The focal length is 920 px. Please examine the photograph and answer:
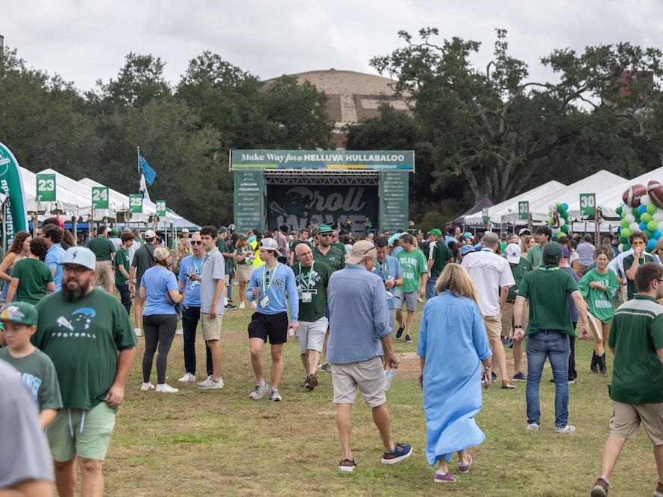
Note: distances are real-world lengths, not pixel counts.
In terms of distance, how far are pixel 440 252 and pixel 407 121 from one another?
157 ft

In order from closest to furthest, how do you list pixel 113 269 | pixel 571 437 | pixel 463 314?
pixel 463 314
pixel 571 437
pixel 113 269

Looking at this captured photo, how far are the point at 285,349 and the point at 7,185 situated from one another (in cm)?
630

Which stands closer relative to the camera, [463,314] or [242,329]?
[463,314]

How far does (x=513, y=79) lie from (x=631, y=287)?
4306 centimetres

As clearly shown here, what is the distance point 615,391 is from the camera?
6.10m

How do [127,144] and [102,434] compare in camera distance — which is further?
[127,144]

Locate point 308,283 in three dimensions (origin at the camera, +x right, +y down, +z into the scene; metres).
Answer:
(-0.26, 0.39, 10.37)

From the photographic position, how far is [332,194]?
170ft

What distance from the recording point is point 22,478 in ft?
6.98

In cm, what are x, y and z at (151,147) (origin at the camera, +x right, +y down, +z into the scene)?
(-1108, -623, 5687)

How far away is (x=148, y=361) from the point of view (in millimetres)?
10607

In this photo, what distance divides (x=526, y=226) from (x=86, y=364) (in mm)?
29569

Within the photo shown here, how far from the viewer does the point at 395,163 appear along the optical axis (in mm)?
45649

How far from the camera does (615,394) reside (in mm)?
6093

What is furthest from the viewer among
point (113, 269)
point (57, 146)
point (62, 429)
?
point (57, 146)

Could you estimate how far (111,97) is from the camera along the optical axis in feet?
249

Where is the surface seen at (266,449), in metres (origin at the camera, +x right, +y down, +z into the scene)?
(-0.54, 1.68, 7.73)

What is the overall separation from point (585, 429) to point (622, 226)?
7935 millimetres

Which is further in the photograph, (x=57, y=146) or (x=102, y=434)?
(x=57, y=146)

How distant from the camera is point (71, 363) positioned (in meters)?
4.87

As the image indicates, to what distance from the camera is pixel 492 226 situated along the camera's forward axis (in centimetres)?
3751

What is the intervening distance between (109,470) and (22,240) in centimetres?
421
